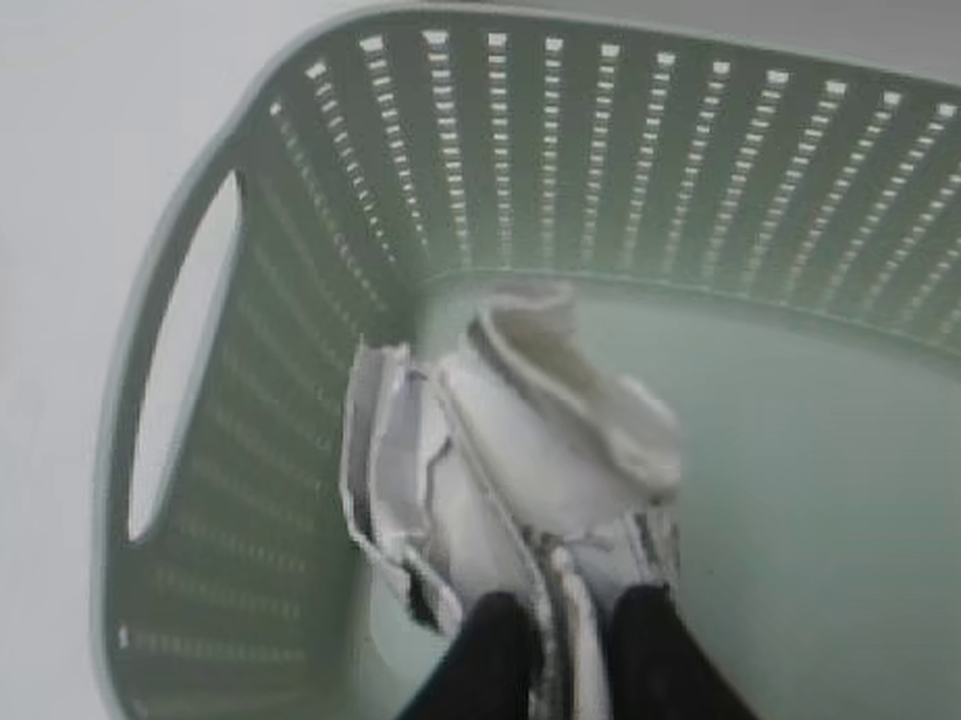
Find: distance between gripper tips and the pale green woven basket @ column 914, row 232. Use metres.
The distance separating the pale green woven basket @ column 914, row 232 from the fingertips is 0.145 metres.
